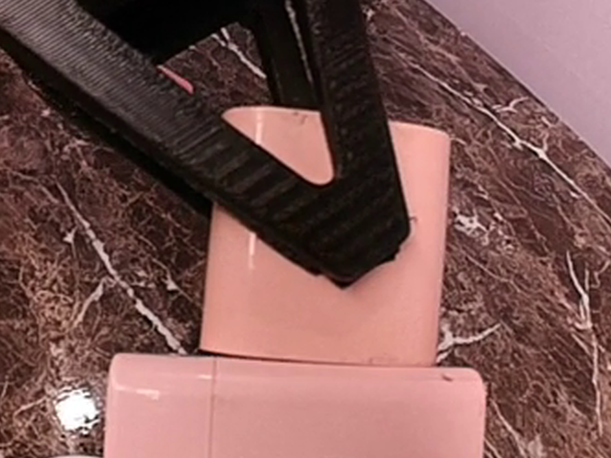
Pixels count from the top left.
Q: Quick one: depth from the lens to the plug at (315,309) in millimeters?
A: ~103 mm
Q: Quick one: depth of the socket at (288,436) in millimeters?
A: ~89 mm
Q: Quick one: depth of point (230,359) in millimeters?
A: ~93 mm
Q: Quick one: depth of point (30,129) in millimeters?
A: ~425 mm
